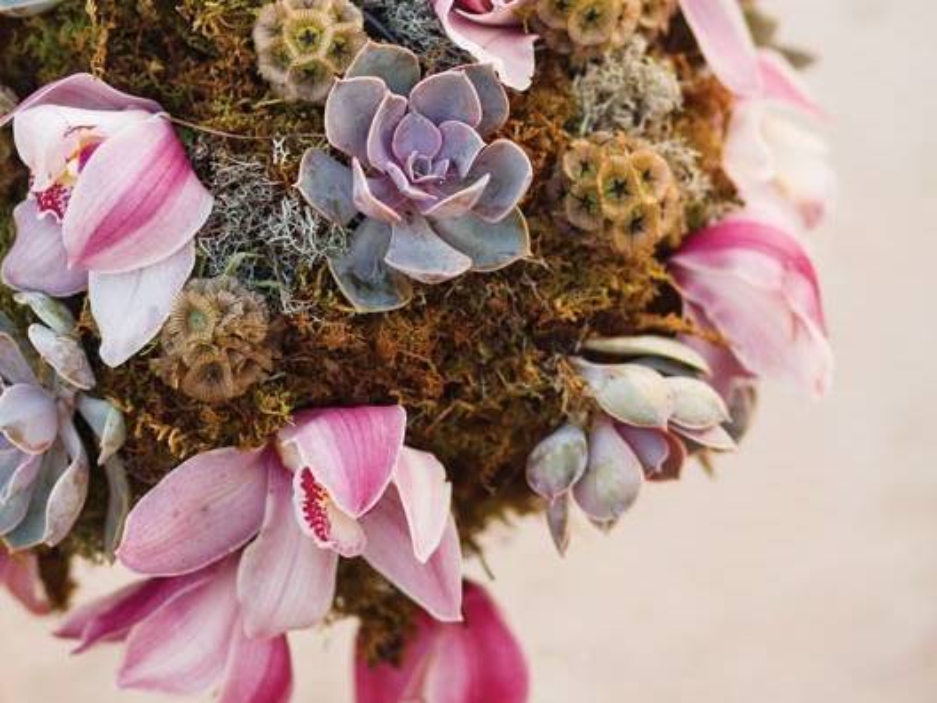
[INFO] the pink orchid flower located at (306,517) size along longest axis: 9.6 cm
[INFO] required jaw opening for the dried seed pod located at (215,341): 3.6 cm
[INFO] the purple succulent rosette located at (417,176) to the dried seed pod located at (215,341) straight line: 7.4 cm
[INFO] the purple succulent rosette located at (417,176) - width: 7.0 cm
